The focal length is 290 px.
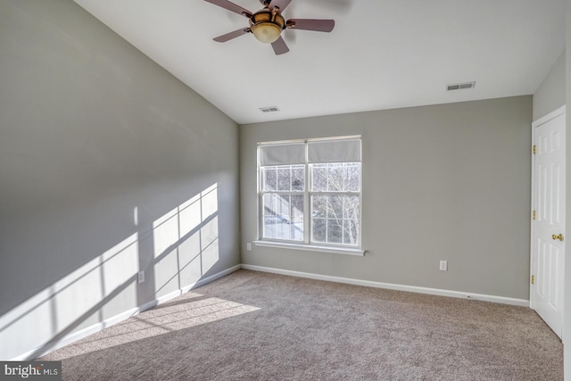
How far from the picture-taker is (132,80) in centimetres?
312

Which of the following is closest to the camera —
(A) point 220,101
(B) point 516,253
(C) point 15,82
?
(C) point 15,82

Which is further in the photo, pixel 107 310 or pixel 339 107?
pixel 339 107

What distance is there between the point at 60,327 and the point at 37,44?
2404 mm

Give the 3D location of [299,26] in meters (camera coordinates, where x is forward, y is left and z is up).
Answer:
(2.11, -0.10, 1.21)

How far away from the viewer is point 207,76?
356cm

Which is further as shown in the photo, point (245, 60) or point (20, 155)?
point (245, 60)

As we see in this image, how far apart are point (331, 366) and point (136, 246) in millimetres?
2318

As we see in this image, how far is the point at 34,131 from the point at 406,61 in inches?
135

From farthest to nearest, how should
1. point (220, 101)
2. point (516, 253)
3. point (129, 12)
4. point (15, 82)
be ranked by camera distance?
point (220, 101) > point (516, 253) > point (129, 12) > point (15, 82)

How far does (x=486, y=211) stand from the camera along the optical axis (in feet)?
11.2

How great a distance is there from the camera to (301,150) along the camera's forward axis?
4.42m

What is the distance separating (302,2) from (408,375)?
3.03 metres

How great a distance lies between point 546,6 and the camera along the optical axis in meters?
2.17

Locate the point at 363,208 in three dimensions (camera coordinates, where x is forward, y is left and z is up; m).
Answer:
(4.01, -1.10, -0.25)

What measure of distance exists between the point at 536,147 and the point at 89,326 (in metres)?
4.94

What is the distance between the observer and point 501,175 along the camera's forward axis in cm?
333

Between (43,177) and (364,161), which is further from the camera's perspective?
(364,161)

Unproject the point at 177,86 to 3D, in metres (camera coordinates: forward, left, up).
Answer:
(3.68, 1.40, 1.34)

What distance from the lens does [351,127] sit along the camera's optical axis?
4051mm

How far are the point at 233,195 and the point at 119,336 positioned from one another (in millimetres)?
2498

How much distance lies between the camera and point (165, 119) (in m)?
3.50

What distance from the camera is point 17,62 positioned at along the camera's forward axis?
7.35 ft
